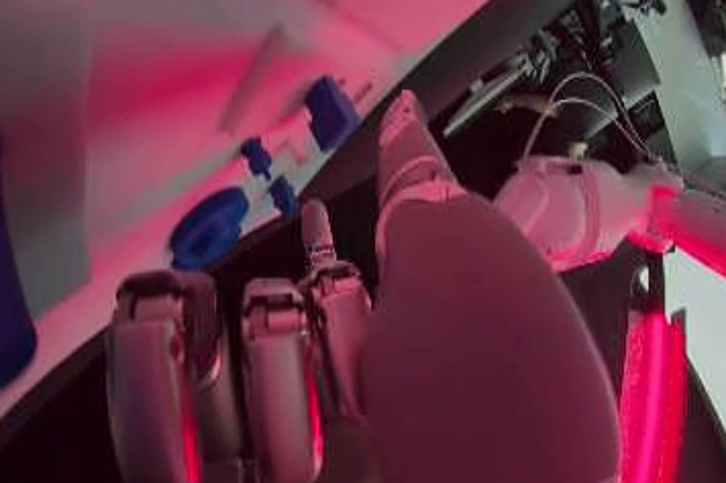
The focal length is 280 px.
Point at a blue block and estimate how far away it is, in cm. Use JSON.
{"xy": [335, 119], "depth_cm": 12.9}
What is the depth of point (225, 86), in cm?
8.8
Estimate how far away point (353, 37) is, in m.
0.118
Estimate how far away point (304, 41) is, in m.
0.098
